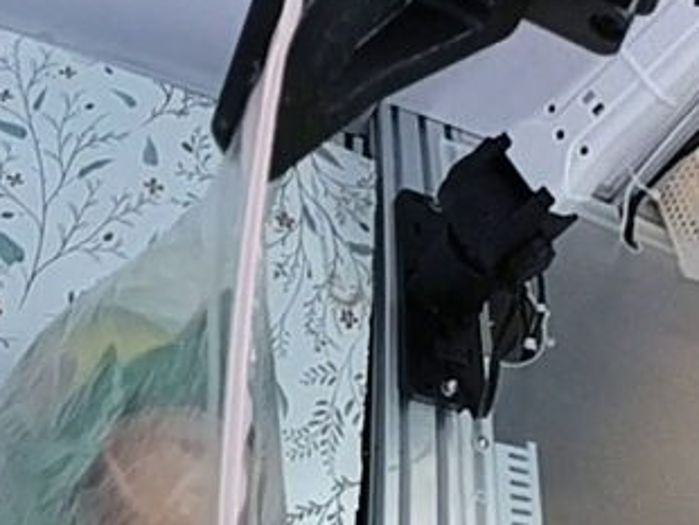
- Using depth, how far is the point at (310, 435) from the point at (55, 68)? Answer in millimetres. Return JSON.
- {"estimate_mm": 357}
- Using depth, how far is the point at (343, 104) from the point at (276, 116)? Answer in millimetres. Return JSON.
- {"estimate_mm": 25}
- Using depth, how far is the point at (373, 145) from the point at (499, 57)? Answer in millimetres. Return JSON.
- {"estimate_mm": 148}
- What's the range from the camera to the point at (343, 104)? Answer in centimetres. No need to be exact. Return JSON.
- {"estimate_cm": 14}
